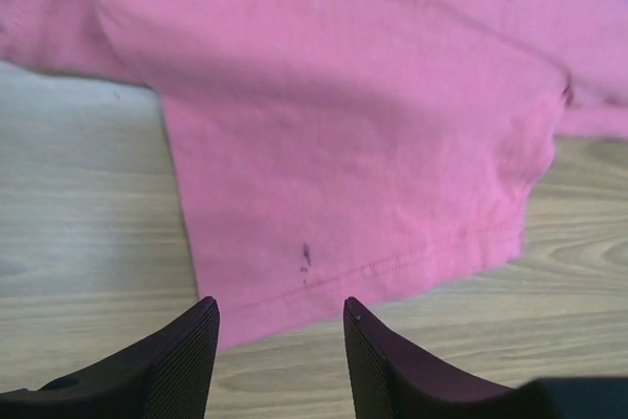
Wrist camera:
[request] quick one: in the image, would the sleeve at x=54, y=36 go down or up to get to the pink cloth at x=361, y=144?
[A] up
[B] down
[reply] B
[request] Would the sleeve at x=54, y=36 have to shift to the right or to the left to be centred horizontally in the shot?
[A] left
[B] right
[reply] B
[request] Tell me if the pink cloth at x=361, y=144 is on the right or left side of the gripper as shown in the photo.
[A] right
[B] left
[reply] A
